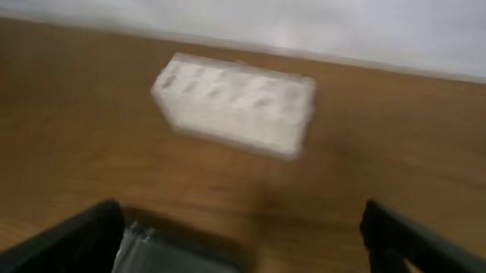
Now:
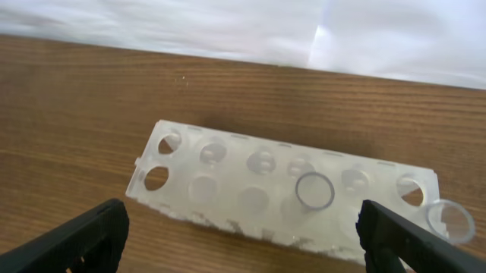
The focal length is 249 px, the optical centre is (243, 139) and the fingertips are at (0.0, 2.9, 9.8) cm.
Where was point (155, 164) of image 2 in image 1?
[170, 75]
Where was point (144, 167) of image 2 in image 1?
[164, 76]
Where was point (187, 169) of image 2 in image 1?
[186, 77]
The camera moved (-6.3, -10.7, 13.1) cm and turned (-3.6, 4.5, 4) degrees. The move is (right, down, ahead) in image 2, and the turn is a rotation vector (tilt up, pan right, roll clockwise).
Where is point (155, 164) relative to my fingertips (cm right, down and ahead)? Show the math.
Match in image 1: (170, 75)
Lens distortion: small
Without the rotation = (170, 75) rotated by (3.6, -4.5, -4) degrees = (142, 62)
Parallax in y = 62 − 164 = -102 px
Pixels from centre = 62 − 139 = -77 px
Depth = (focal length × move down − pixels from centre × move ahead) ÷ parallax = (249 × (-10.7) − (-77) × 13.1) ÷ (-102) = (-2664.3 − (-1008.7)) ÷ (-102) = -1655.6 ÷ (-102) = 16.2 cm
Right of the camera = (x − centre x) × depth ÷ focal length = (155 − 243) × 16.2 ÷ 249 = -5.7 cm
Down from the camera = (y − centre y) × depth ÷ focal length = (164 − 139) × 16.2 ÷ 249 = 1.6 cm
From the fingertips = (right, down, depth) − fingertips = (-5.7, 1.6, 16.2) − (0.0, 2.9, 9.8) = (-5.7, -1.3, 6.4) cm
Between the fingers? no
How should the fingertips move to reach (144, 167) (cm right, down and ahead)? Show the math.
Match in image 1: (164, 76)
Lens distortion: small
Without the rotation = (164, 76) rotated by (3.6, -4.5, -4) degrees = (135, 64)
Parallax in y = 64 − 167 = -103 px
Pixels from centre = 64 − 139 = -75 px
Depth = (focal length × move down − pixels from centre × move ahead) ÷ parallax = (249 × (-10.7) − (-75) × 13.1) ÷ (-103) = (-2664.3 − (-982.5)) ÷ (-103) = -1681.8 ÷ (-103) = 16.3 cm
Right of the camera = (x − centre x) × depth ÷ focal length = (144 − 243) × 16.3 ÷ 249 = -6.5 cm
Down from the camera = (y − centre y) × depth ÷ focal length = (167 − 139) × 16.3 ÷ 249 = 1.8 cm
From the fingertips = (right, down, depth) − fingertips = (-6.5, 1.8, 16.3) − (0.0, 2.9, 9.8) = (-6.5, -1.1, 6.5) cm
Between the fingers? no
